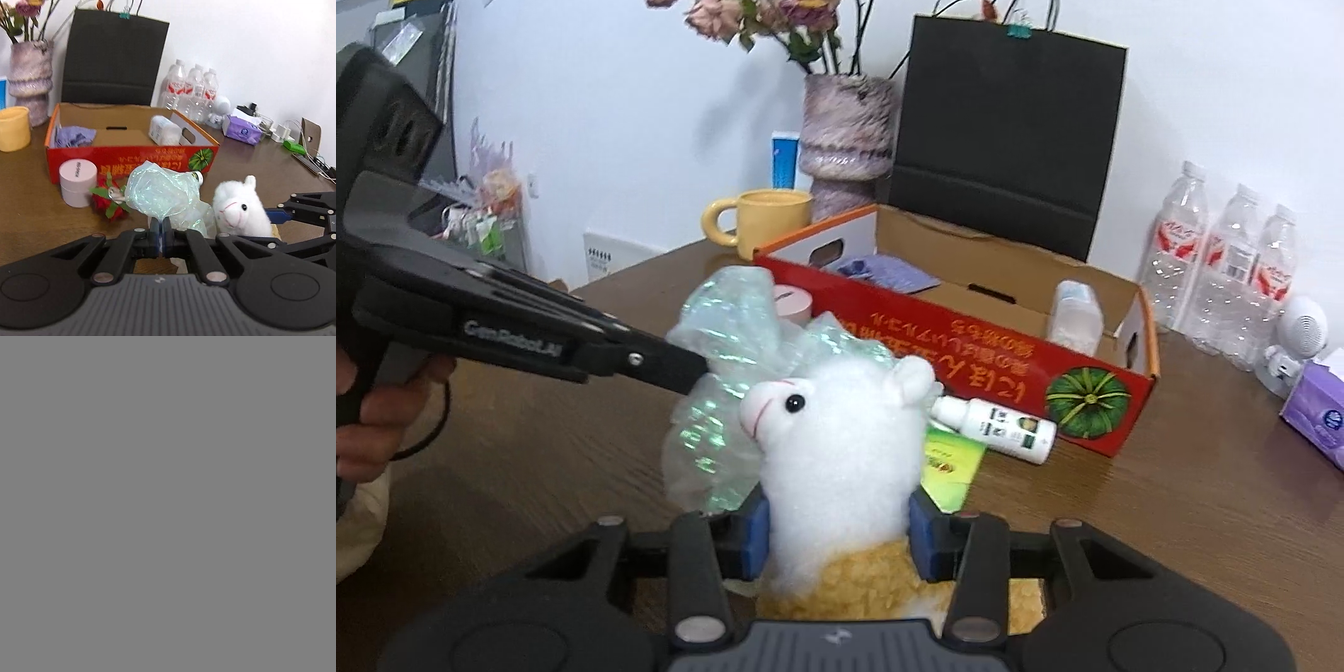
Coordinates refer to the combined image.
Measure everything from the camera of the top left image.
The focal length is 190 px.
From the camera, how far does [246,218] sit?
16.3 centimetres

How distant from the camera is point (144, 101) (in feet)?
1.709

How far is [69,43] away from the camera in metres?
0.347

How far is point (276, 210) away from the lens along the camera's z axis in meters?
0.187

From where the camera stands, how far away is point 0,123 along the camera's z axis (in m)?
0.275

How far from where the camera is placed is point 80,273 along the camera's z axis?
0.192 ft

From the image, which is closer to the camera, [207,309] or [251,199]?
[207,309]

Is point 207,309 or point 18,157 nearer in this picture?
point 207,309

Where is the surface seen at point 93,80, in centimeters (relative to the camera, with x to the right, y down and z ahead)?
(-18.7, -22.5, 42.8)

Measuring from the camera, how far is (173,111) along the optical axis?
549 mm

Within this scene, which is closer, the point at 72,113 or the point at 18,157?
the point at 18,157

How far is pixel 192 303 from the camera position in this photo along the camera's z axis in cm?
4.5

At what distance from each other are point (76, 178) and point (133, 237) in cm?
18.0

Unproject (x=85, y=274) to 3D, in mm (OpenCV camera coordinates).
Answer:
(-32, 42, 63)

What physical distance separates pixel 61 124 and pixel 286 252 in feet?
1.682

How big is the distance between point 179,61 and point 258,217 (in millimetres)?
570

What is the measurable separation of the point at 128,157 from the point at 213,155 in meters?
0.180
